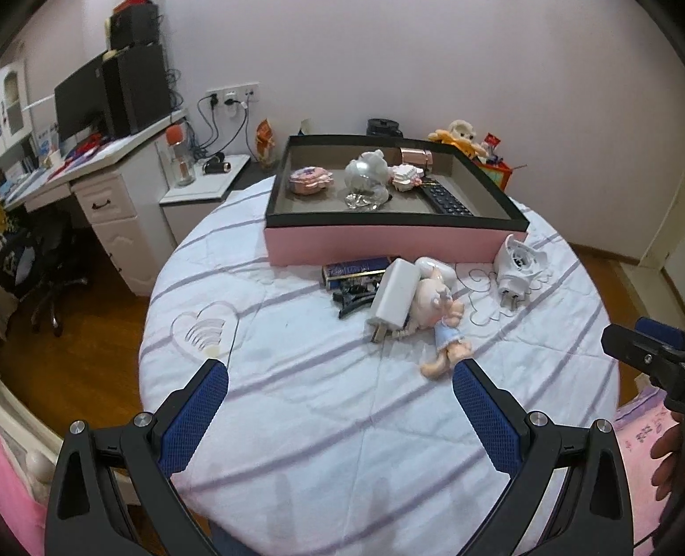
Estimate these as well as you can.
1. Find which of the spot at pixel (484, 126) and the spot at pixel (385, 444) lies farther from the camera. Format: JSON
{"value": "spot at pixel (484, 126)"}
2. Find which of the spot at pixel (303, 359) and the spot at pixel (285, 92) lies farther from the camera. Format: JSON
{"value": "spot at pixel (285, 92)"}
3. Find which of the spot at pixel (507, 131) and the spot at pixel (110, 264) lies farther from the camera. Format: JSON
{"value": "spot at pixel (110, 264)"}
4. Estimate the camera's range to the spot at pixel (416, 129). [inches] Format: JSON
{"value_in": 41.8}
